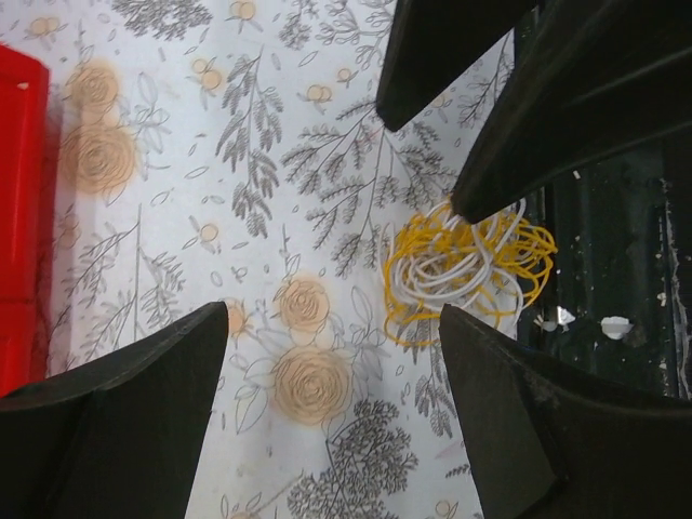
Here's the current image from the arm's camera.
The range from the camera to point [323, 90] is 24.2 centimeters.
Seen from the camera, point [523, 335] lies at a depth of 22.9 centimeters.
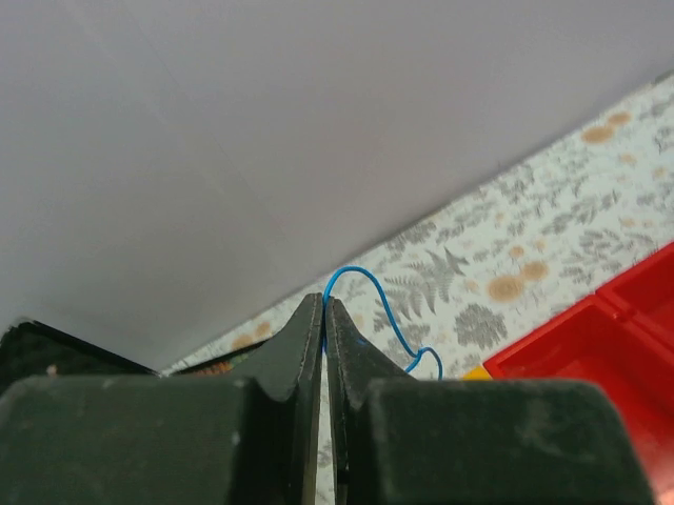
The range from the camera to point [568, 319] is 36.2 centimeters.
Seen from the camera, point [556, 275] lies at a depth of 48.0 centimeters.
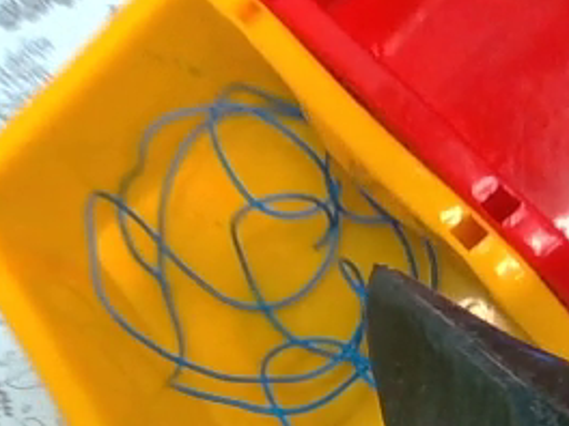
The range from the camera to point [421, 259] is 28.9 centimeters.
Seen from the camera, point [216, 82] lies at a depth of 30.2 centimeters.
